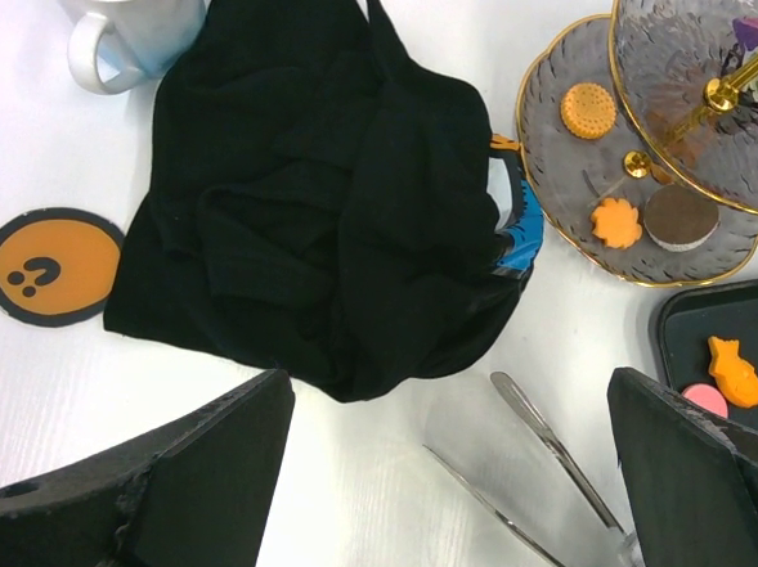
Someone wants to drag the black cloth at pixel (313, 247) to the round cookie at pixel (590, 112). Do they drag it right or left in the picture?
Options: left | right
=> right
In what sideways direction, relative to this photo, does the white mug have to be moved to line up with the gripper?
Options: left | right
=> right
In image coordinates, must the black cloth at pixel (313, 247) move up or down to reach the white mug?
Options: up | down
=> up
